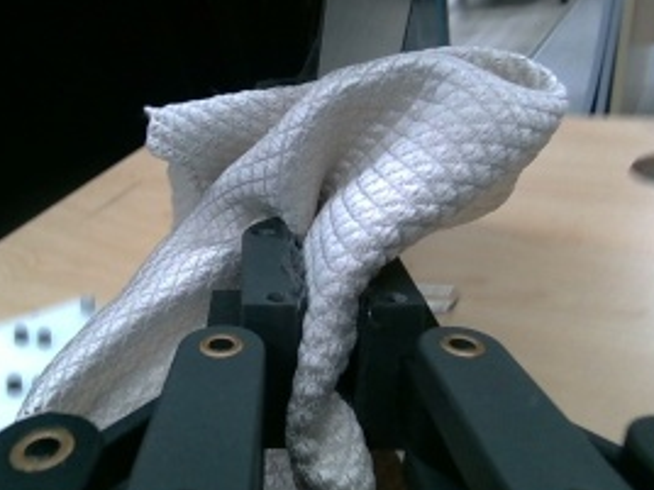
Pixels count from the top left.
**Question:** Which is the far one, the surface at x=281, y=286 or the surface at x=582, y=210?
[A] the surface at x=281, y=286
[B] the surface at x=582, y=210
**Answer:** [B]

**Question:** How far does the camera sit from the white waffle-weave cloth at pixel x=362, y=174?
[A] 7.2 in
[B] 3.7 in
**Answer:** [B]

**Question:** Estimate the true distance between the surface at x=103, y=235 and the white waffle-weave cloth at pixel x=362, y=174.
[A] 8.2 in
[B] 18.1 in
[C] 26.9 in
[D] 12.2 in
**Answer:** [B]

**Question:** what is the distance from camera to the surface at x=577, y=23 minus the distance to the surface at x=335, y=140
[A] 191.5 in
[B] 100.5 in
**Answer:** [B]

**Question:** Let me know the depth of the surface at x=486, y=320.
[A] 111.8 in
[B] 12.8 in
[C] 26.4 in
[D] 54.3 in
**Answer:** [B]

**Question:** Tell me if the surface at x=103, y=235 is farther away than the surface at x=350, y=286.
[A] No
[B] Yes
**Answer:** [B]

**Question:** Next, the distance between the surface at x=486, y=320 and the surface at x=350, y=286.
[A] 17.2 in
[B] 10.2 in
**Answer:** [B]

